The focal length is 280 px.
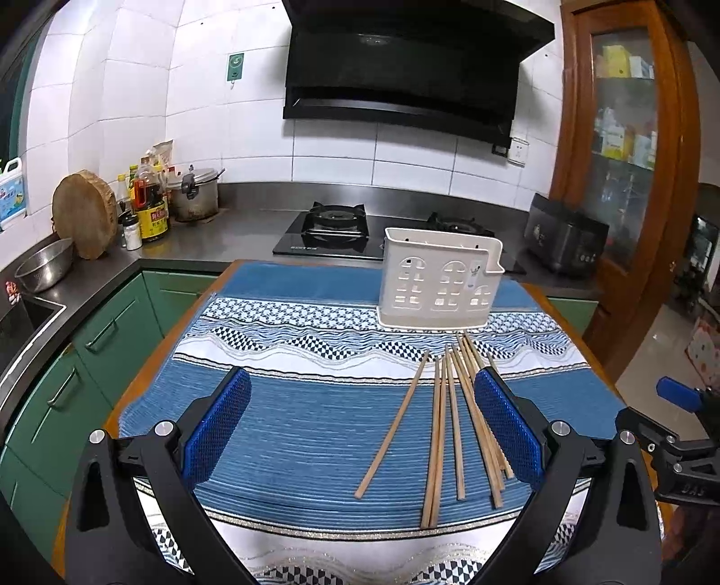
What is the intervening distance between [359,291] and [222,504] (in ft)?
1.395

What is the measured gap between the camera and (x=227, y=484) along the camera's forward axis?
0.630 ft

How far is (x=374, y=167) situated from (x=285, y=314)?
2.696ft

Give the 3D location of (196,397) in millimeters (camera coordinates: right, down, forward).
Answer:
(-203, 129, 276)

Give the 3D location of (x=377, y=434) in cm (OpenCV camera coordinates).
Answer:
(1.6, 15.3, 26.8)

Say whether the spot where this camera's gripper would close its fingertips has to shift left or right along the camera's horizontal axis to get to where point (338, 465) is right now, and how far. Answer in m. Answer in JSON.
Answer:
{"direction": "left", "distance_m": 0.023}

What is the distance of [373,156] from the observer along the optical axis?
39.88 inches

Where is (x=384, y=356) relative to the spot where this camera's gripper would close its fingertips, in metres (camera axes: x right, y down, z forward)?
(0.029, 0.055, 0.244)

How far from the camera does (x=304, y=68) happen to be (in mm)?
745

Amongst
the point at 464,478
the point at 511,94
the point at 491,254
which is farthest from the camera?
the point at 511,94

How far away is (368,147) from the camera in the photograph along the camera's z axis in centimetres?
99.4

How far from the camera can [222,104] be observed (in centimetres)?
86.1

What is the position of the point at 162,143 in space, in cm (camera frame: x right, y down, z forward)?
(-88.2, -64.9, 85.4)

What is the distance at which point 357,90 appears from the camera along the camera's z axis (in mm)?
836

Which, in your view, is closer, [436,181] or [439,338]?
[439,338]

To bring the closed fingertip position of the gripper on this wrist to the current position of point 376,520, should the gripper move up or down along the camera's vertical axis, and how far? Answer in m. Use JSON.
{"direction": "down", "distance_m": 0.169}

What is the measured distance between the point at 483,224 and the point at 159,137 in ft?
5.041

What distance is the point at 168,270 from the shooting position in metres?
0.667

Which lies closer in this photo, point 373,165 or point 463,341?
point 463,341

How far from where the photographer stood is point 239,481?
0.649 feet

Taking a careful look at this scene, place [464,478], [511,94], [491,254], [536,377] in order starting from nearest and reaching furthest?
[464,478] < [536,377] < [491,254] < [511,94]

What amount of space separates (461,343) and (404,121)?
855mm

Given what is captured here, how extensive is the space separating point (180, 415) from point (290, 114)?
1015 mm

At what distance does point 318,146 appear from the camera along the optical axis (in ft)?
3.245

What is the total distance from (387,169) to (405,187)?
0.109 metres

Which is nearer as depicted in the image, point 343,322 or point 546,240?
point 343,322

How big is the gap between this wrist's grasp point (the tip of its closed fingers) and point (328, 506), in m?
0.172
